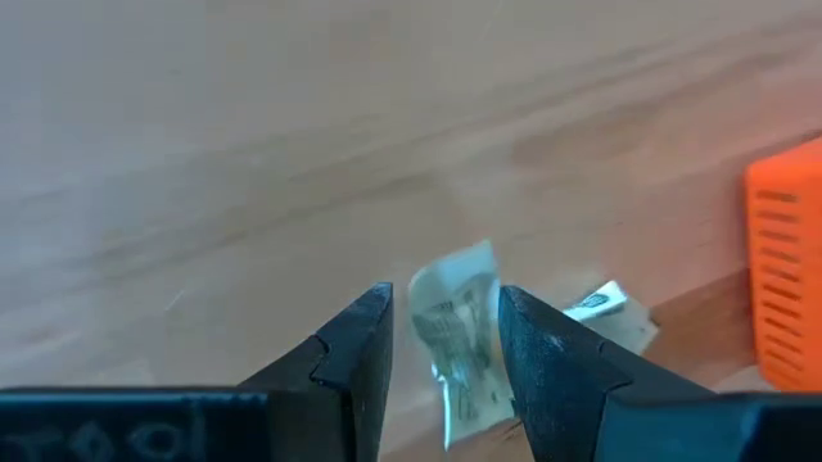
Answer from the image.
Find the gripper displacement, left-right and up-down in the camera view, that aligns it with the orange bin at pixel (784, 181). Measure in centimetres. Positive means right and down.
11.1, -2.6
Along the approach direction, how far is the orange bin past the fingertips (centimetres)?
3.7
